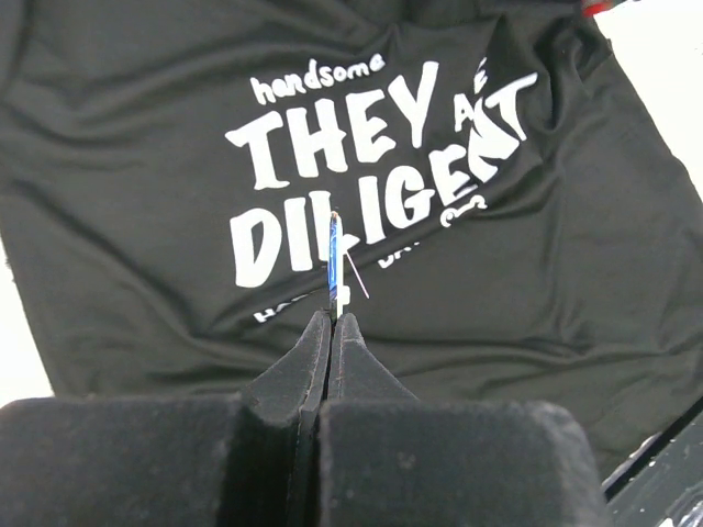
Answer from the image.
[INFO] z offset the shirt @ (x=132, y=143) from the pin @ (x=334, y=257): 10.9 cm
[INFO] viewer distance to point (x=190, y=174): 26.2 cm
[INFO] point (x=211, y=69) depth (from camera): 26.0 cm
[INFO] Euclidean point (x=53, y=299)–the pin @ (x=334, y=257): 19.8 cm
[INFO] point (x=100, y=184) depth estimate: 24.9 cm
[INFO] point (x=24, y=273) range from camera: 24.3 cm
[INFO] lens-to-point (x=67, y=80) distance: 24.4 cm
